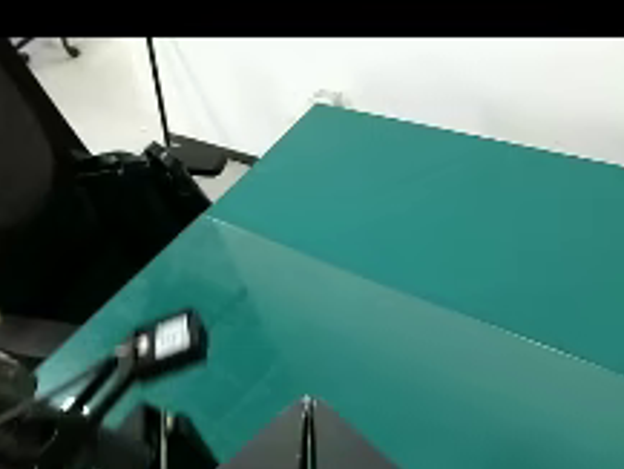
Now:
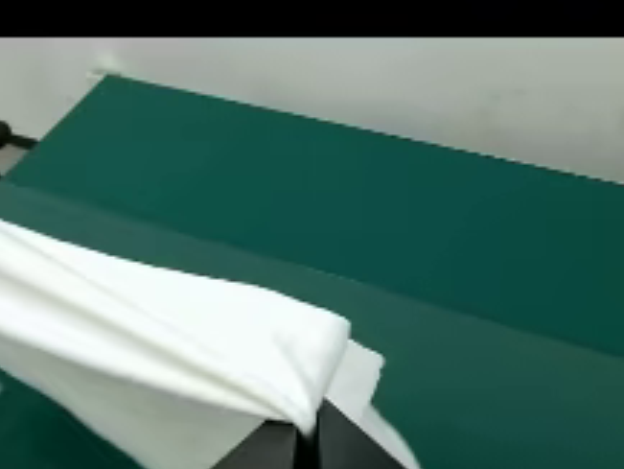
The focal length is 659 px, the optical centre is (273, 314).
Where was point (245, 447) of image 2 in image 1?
on the gripper
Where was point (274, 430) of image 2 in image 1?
on the gripper
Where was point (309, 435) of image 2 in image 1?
on the gripper
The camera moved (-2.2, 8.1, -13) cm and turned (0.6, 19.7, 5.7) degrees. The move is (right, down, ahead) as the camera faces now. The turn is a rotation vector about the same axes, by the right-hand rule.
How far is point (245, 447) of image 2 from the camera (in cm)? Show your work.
Same point in image 1: it moves with the camera, so can't triangulate
Depth by eye ~ 13.2 cm
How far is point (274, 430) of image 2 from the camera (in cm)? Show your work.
Same point in image 1: it moves with the camera, so can't triangulate
Depth by eye ~ 14.4 cm
